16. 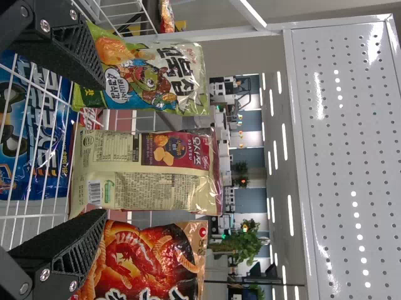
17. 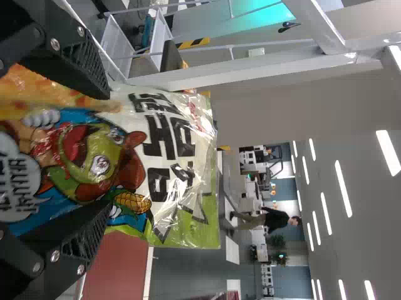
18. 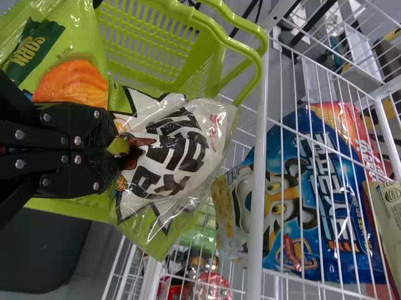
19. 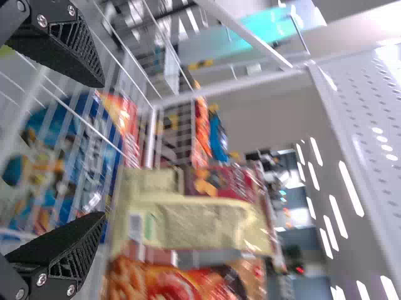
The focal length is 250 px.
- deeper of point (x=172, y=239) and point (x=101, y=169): point (x=101, y=169)
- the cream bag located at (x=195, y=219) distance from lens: 33.8 centimetres
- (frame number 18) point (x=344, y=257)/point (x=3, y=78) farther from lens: point (x=344, y=257)
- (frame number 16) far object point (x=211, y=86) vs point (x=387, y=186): point (x=211, y=86)
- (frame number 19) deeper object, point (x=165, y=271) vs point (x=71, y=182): point (x=71, y=182)
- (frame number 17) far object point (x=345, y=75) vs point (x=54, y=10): point (x=345, y=75)
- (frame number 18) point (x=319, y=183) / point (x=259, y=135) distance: 16.5 centimetres
